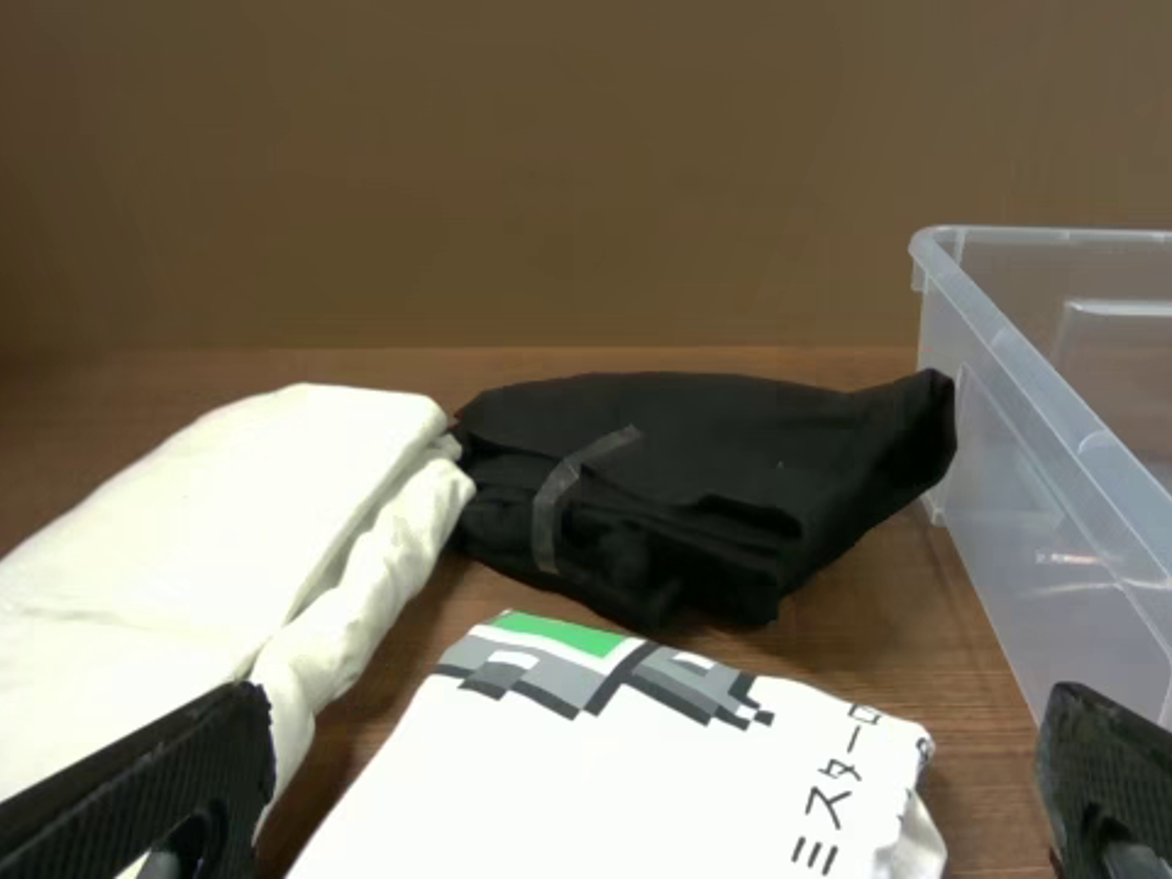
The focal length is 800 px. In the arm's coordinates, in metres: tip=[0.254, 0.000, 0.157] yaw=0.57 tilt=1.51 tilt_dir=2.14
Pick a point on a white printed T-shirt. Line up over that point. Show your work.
White printed T-shirt: pixel (660, 758)
Spot straight below the gripper: below the picture
Offset right in the picture: about 0.002 m
Offset up in the picture: about 0.105 m
Picture right, in the arm's axes = (cos(yaw), sin(yaw)) = (cos(0.57), sin(0.57)) = (0.842, 0.540)
Picture up, in the arm's axes = (-sin(yaw), cos(yaw)) = (-0.540, 0.842)
Move = offset right * picture right + offset up * picture up = 0.002 * (0.842, 0.540) + 0.105 * (-0.540, 0.842) = (-0.055, 0.089) m
New position = tip + move = (0.254, 0.000) + (-0.055, 0.089) = (0.199, 0.089) m
Length of the move = sqrt((-0.055)^2 + 0.089^2) = 0.105 m
Lined up before moving (within 0.02 m)? 0.105 >= 0.02, so no
